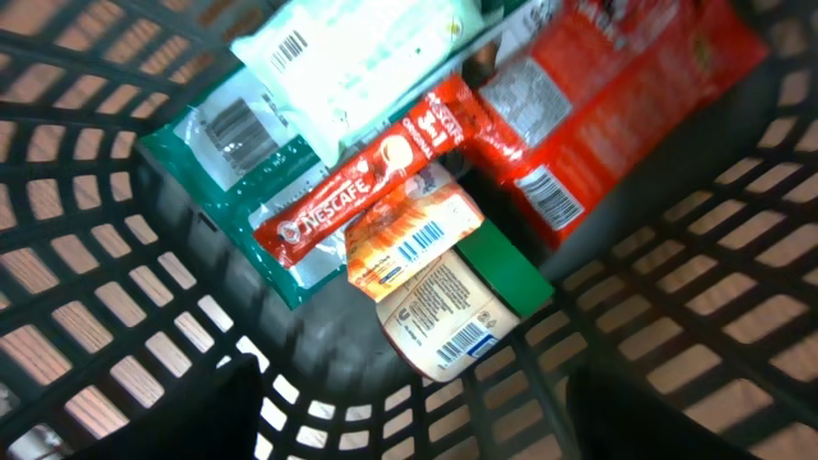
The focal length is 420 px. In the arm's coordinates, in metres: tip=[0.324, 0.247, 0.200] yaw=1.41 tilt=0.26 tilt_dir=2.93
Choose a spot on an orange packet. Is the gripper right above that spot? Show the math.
Orange packet: pixel (427, 215)
Going straight down, the gripper lands at: (406, 252)
Error right in the picture ~ 0.010 m
Error up in the picture ~ 0.019 m
Picture right, in the arm's axes = (cos(yaw), sin(yaw)) = (cos(1.41), sin(1.41)) = (0.160, 0.987)
Picture up, in the arm's axes = (-sin(yaw), cos(yaw)) = (-0.987, 0.160)
Move = error right * picture right + error up * picture up = 0.010 * (0.160, 0.987) + 0.019 * (-0.987, 0.160) = (-0.017, 0.013) m
New position = tip + move = (0.324, 0.247) + (-0.017, 0.013) = (0.307, 0.260) m
Distance to move = sqrt((-0.017)**2 + 0.013**2) = 0.021 m
Lined up (within 0.02 m)? 0.021 >= 0.02, so no
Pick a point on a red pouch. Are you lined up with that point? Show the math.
Red pouch: pixel (447, 116)
Going straight down, the gripper lands at: (406, 252)
Error right in the picture ~ 0.021 m
Error up in the picture ~ 0.068 m
Picture right, in the arm's axes = (cos(yaw), sin(yaw)) = (cos(1.41), sin(1.41)) = (0.160, 0.987)
Picture up, in the arm's axes = (-sin(yaw), cos(yaw)) = (-0.987, 0.160)
Move = error right * picture right + error up * picture up = 0.021 * (0.160, 0.987) + 0.068 * (-0.987, 0.160) = (-0.064, 0.032) m
New position = tip + move = (0.324, 0.247) + (-0.064, 0.032) = (0.260, 0.279) m
Distance to move = sqrt((-0.064)**2 + 0.032**2) = 0.072 m
Lined up (within 0.02 m)? 0.072 >= 0.02, so no
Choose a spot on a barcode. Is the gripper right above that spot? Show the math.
Barcode: pixel (555, 203)
Going straight down, the gripper lands at: (406, 252)
Error right in the picture ~ 0.085 m
Error up in the picture ~ 0.021 m
Picture right, in the arm's axes = (cos(yaw), sin(yaw)) = (cos(1.41), sin(1.41)) = (0.160, 0.987)
Picture up, in the arm's axes = (-sin(yaw), cos(yaw)) = (-0.987, 0.160)
Move = error right * picture right + error up * picture up = 0.085 * (0.160, 0.987) + 0.021 * (-0.987, 0.160) = (-0.007, 0.087) m
New position = tip + move = (0.324, 0.247) + (-0.007, 0.087) = (0.317, 0.334) m
Distance to move = sqrt((-0.007)**2 + 0.087**2) = 0.087 m
Lined up (within 0.02 m)? 0.087 >= 0.02, so no
